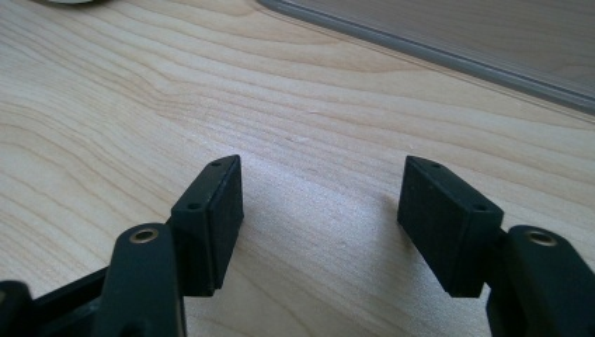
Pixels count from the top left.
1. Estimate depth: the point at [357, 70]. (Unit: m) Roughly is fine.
~0.14 m.
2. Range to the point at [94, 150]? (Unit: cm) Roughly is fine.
~12 cm.
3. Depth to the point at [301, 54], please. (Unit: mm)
~149 mm.
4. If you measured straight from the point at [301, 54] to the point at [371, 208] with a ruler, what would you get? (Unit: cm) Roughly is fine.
~8 cm.
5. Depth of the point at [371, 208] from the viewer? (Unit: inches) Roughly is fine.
~4 in.
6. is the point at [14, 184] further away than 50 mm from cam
Yes.
